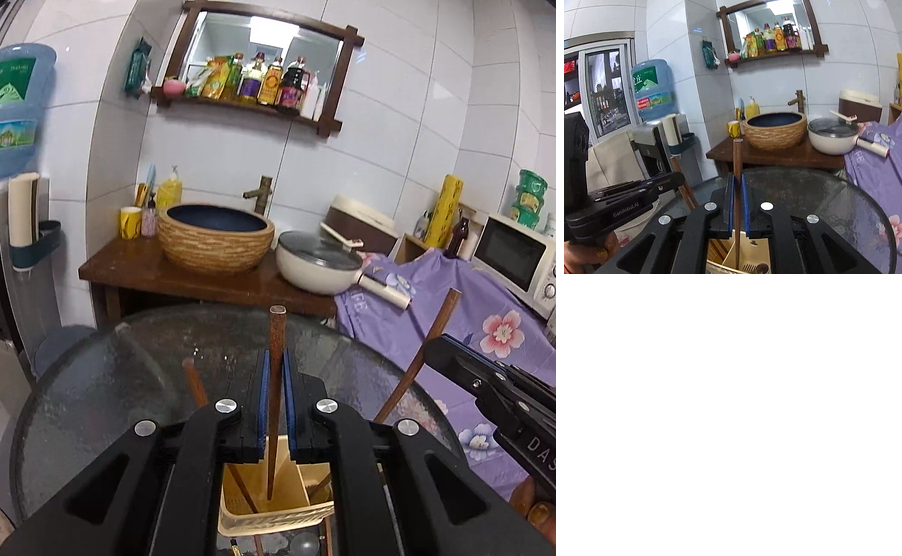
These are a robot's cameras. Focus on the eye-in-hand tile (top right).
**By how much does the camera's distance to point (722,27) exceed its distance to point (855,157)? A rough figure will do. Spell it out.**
nineteen inches

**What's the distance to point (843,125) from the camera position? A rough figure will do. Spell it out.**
twenty-three inches

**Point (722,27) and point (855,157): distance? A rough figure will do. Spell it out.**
fifty-one inches

